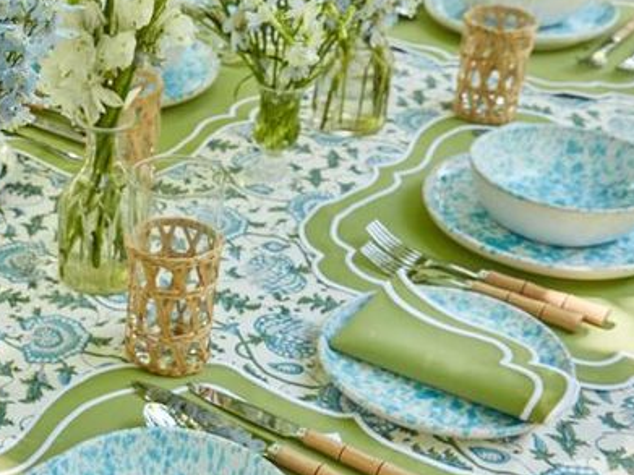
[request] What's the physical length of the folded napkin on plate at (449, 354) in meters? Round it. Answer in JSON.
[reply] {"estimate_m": 0.2}
